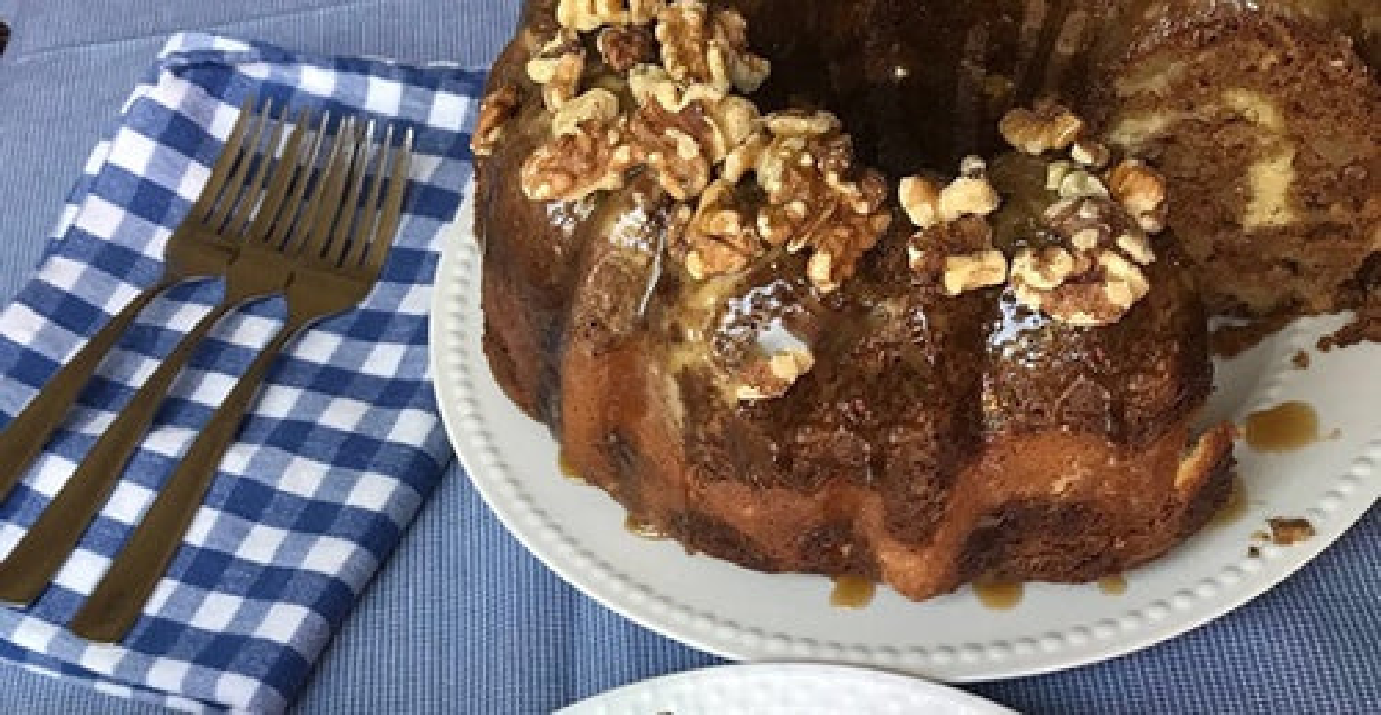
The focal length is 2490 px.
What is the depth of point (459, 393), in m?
0.707
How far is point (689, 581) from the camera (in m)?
0.652
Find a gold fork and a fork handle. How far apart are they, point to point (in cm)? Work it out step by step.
Gold fork: pixel (307, 305), depth ≈ 76.7 cm
Fork handle: pixel (172, 512), depth ≈ 70.4 cm
Gap across the image ≈ 6.6 cm
Depth gap = 76.7 − 70.4 = 6.3 cm
Distance = √(gap across the image² + depth gap²) = √(6.6² + 6.3²) = 9.1 cm
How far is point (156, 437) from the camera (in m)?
0.734
